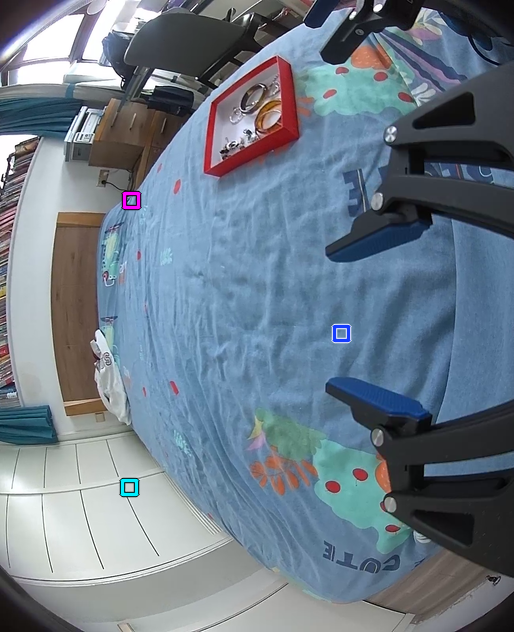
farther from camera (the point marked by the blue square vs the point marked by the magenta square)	The point marked by the magenta square.
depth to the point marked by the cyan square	104.1cm.
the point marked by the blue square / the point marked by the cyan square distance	157.7cm.
